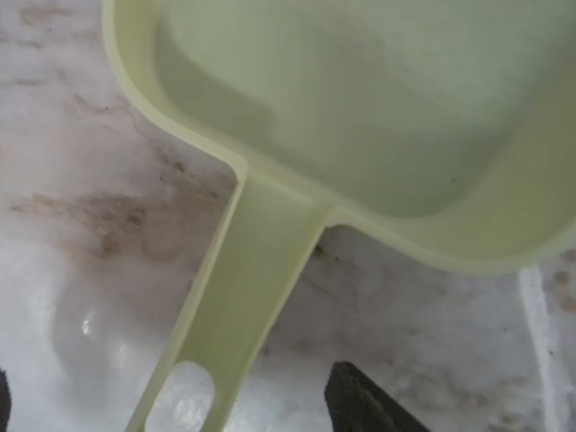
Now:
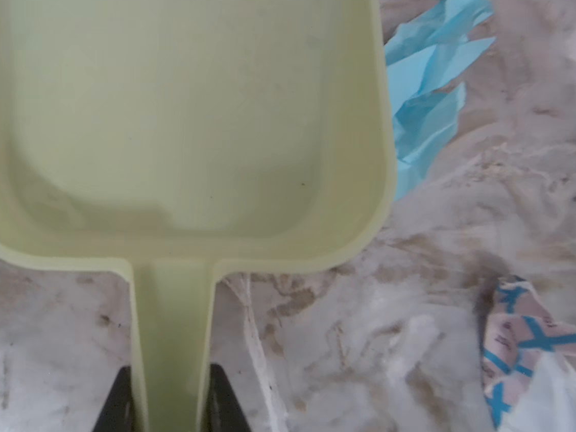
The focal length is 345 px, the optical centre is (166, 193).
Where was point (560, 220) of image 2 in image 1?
out of view
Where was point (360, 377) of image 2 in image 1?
out of view
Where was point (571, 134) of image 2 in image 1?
out of view
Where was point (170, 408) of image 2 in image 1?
moved
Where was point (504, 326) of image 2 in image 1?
out of view
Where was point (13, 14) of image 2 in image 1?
out of view
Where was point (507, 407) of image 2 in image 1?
out of view
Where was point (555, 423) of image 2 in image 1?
out of view
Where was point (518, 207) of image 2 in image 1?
out of view
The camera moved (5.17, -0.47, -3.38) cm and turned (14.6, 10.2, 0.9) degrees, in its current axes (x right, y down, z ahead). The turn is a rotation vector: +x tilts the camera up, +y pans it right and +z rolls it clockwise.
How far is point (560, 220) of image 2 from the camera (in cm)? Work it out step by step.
In image 1: out of view, so can't triangulate
Estimated depth ≈ 15.1 cm
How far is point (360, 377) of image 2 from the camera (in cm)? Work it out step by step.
In image 1: out of view, so can't triangulate
Estimated depth ≈ 13.6 cm
